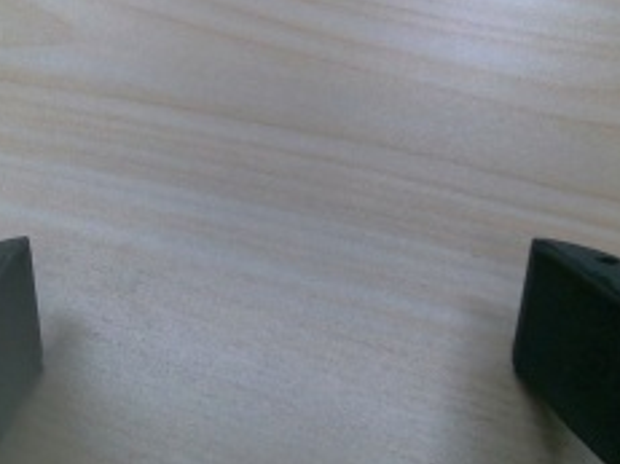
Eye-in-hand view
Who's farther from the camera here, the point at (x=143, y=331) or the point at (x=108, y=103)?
the point at (x=108, y=103)
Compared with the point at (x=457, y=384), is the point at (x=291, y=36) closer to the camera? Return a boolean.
false
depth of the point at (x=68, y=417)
0.094 m
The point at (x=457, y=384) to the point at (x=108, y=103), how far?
0.091 m
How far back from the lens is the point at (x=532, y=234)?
0.122 m
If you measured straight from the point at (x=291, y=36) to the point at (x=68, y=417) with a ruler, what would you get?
0.097 m
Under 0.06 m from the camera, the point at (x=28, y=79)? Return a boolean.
false
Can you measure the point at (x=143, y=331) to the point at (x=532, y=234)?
0.078 m
